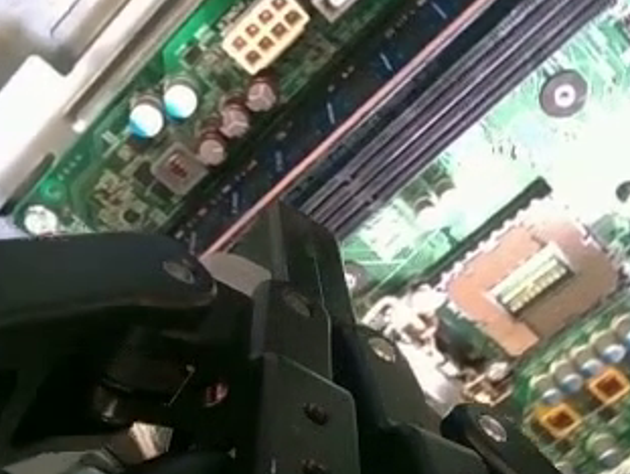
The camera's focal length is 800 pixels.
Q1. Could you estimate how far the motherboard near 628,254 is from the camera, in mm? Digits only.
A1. 232

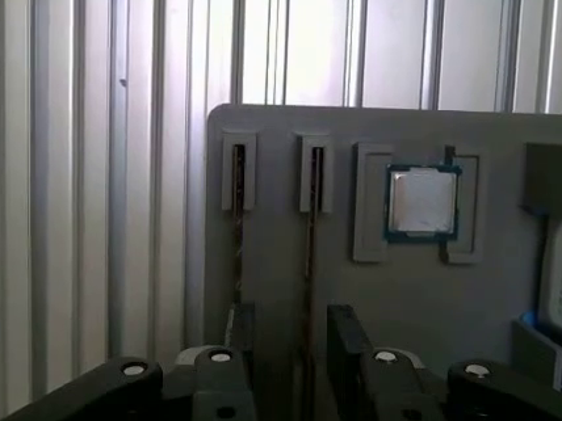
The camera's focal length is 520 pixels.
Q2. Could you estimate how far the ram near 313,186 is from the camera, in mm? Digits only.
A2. 240

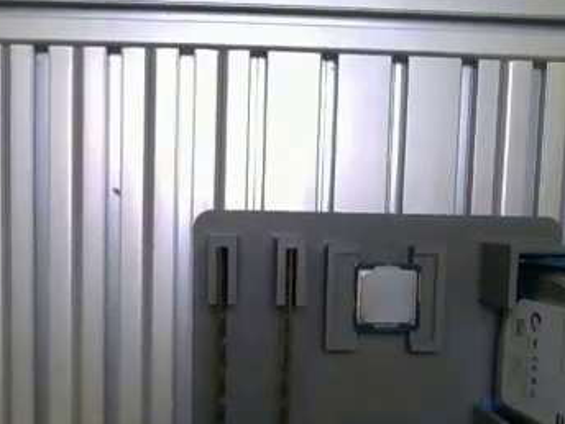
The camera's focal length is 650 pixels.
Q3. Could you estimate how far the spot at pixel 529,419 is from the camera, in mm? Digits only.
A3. 325

